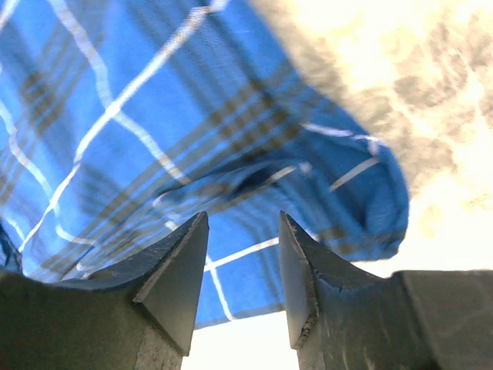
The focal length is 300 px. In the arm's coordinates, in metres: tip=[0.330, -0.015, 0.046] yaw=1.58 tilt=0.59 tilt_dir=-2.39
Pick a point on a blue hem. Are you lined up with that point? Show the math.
Blue hem: pixel (254, 254)
Going straight down, the gripper lands at: (263, 197)
Error right in the image ≈ -0.006 m
Error up in the image ≈ -0.044 m
Image right, in the arm's axes = (cos(yaw), sin(yaw)) = (cos(1.58), sin(1.58)) = (-0.009, 1.000)
Image up, in the arm's axes = (-sin(yaw), cos(yaw)) = (-1.000, -0.009)
Move = error right · image right + error up · image up = -0.006 · (-0.009, 1.000) + (-0.044) · (-1.000, -0.009) = (0.044, -0.006) m
Goal = tip + move = (0.330, -0.015) + (0.044, -0.006) = (0.374, -0.021) m
Distance to move = √(0.044² + (-0.006)²) = 0.044 m
Lined up (within 0.02 m)? 0.044 ≥ 0.02, so no
